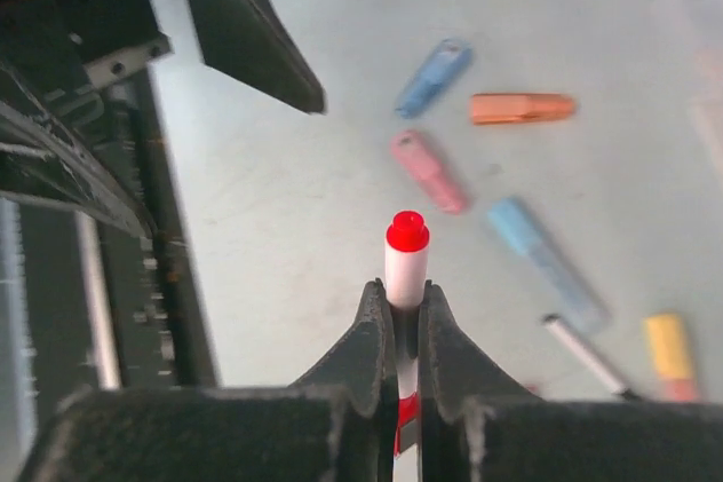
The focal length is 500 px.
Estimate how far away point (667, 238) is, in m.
0.38
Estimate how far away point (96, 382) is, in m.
0.39
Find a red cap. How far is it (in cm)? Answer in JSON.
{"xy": [407, 234], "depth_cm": 10.6}
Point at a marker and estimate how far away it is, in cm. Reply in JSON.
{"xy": [508, 216], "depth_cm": 38.2}
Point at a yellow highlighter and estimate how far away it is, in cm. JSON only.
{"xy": [664, 325], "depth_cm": 34.7}
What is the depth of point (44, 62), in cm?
18.8
